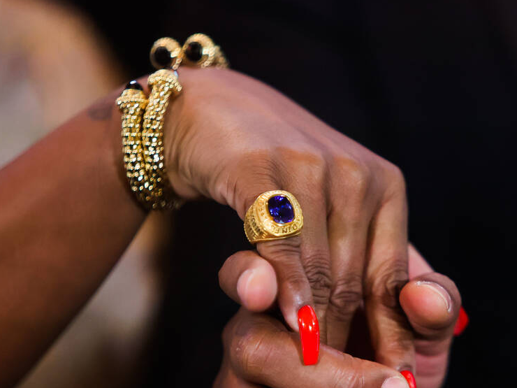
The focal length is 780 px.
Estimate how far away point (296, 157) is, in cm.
27.9
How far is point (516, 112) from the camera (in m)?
0.415
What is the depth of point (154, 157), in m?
0.306
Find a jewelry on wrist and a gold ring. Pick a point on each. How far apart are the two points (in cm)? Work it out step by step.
Jewelry on wrist: at (154, 117), depth: about 30.1 cm
Gold ring: at (273, 217), depth: about 25.2 cm
Offset in the image plane: about 6.5 cm
Depth offset = 30.1 - 25.2 = 4.9 cm
Total distance = sqrt(offset in the image plane^2 + depth offset^2) = sqrt(6.5^2 + 4.9^2) = 8.1 cm
